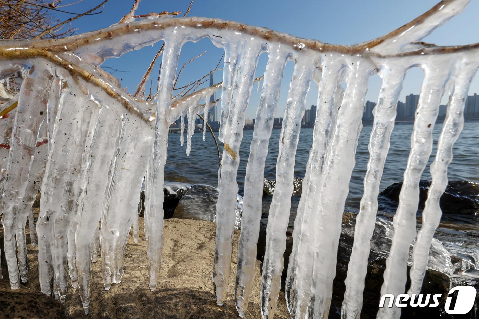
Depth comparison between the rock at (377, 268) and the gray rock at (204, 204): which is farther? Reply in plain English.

The gray rock is the farther one.

